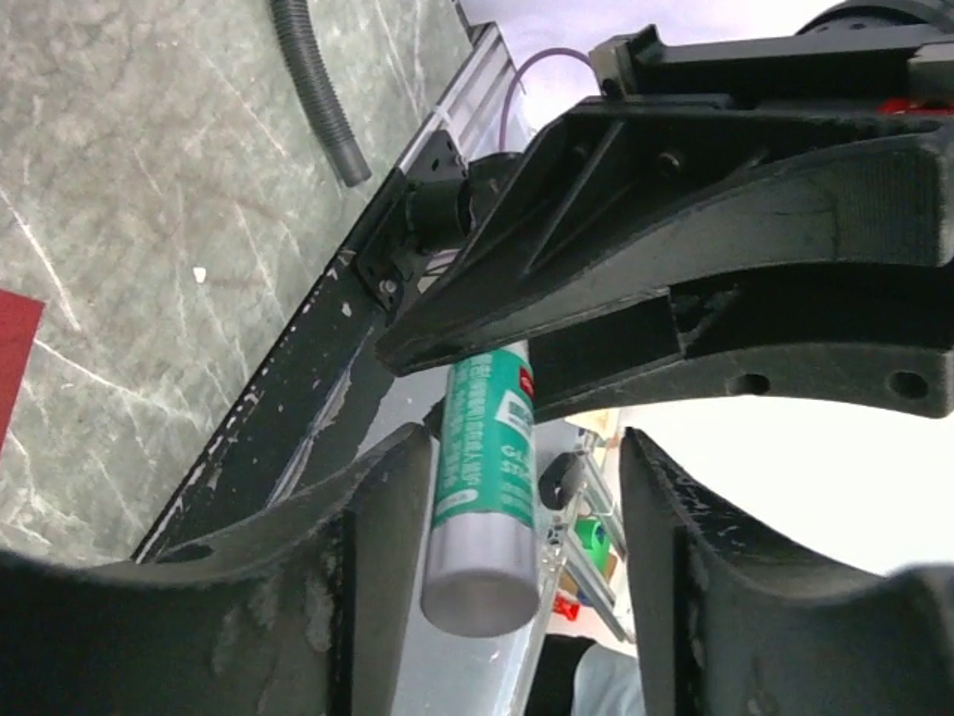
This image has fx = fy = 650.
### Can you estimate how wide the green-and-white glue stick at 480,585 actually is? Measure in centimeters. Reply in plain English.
The physical width of the green-and-white glue stick at 480,585 comes out to 2 centimeters.

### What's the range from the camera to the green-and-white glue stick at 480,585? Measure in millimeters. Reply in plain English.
In this image, the depth of the green-and-white glue stick at 480,585 is roughly 106 millimeters.

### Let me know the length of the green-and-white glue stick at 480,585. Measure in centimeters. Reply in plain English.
From one end to the other, the green-and-white glue stick at 480,585 is roughly 6 centimeters.

